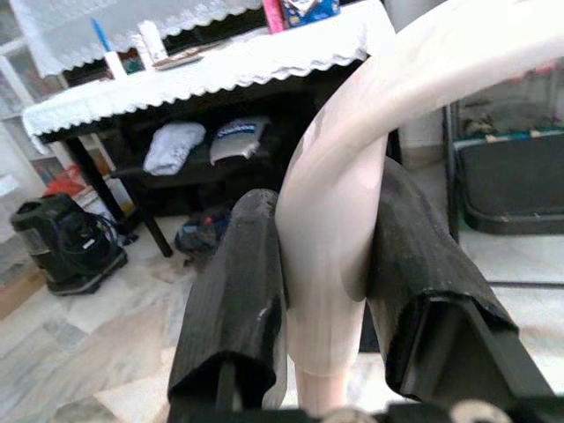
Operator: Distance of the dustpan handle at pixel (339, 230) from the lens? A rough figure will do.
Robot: The dustpan handle at pixel (339, 230) sits about 7 cm away.
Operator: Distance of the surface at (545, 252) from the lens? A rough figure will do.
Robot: The surface at (545, 252) sits about 102 cm away.
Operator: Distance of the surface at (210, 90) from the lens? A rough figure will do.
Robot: The surface at (210, 90) sits about 109 cm away.
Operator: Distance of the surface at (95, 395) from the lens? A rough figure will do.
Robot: The surface at (95, 395) sits about 102 cm away.
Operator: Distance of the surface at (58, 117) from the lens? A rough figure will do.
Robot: The surface at (58, 117) sits about 135 cm away.
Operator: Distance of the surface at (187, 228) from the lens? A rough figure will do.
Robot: The surface at (187, 228) sits about 115 cm away.
